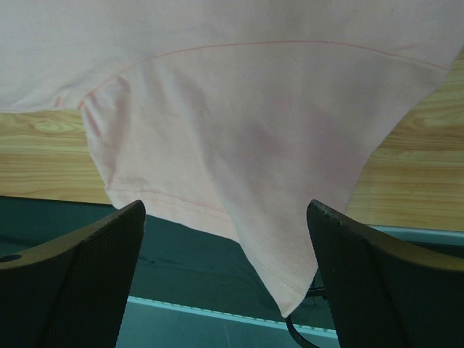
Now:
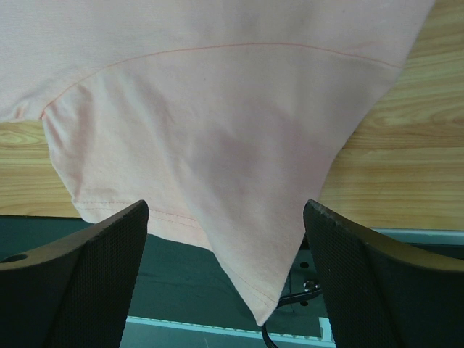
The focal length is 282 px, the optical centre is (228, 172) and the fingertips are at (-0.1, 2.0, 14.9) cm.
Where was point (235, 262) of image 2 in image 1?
[265, 254]
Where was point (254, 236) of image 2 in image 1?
[285, 230]
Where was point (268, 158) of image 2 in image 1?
[303, 154]
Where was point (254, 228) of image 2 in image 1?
[286, 223]
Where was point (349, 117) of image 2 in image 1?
[387, 117]
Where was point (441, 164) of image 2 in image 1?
out of view
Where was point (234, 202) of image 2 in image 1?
[266, 196]
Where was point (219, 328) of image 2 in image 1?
[239, 316]
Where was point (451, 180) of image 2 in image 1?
out of view
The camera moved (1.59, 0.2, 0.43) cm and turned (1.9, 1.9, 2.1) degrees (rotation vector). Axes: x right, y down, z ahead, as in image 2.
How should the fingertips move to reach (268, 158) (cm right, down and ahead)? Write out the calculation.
In image 1: (303, 154)
Lens distortion: small
Corrected for the turn = (303, 154) rotated by (-1.9, -1.9, -2.1) degrees = (292, 161)
Parallax in x = 292 - 268 = 24 px
Pixels from centre = 292 - 228 = 64 px
Depth = (focal length * move right - pixels from centre * move ahead) / parallax = (282 * 1.59 - 64 * 0.43) / 24 = (448.38 - 27.52) / 24 = 420.86 / 24 = 17.5 cm
Right of the camera = (x - centre x) * depth / focal length = (268 - 228) * 17.5 / 282 = 2.5 cm
Down from the camera = (y - centre y) * depth / focal length = (158 - 172) * 17.5 / 282 = -0.9 cm
Offset = (right, down, depth) - fingertips = (2.5, -0.9, 17.5) - (-0.1, 2.0, 14.9) = (2.6, -2.9, 2.6) cm
Is that point where the fingertips would close? no
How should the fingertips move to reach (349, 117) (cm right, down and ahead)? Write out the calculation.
In image 1: (387, 117)
Lens distortion: small
Corrected for the turn = (387, 117) rotated by (-1.9, -1.9, -2.1) degrees = (372, 122)
Parallax in x = 372 - 349 = 23 px
Pixels from centre = 372 - 228 = 144 px
Depth = (focal length * move right - pixels from centre * move ahead) / parallax = (282 * 1.59 - 144 * 0.43) / 23 = (448.38 - 61.92) / 23 = 386.46 / 23 = 16.8 cm
Right of the camera = (x - centre x) * depth / focal length = (349 - 228) * 16.8 / 282 = 7.2 cm
Down from the camera = (y - centre y) * depth / focal length = (117 - 172) * 16.8 / 282 = -3.3 cm
Offset = (right, down, depth) - fingertips = (7.2, -3.3, 16.8) - (-0.1, 2.0, 14.9) = (7.3, -5.3, 1.9) cm
Is that point where the fingertips would close? no
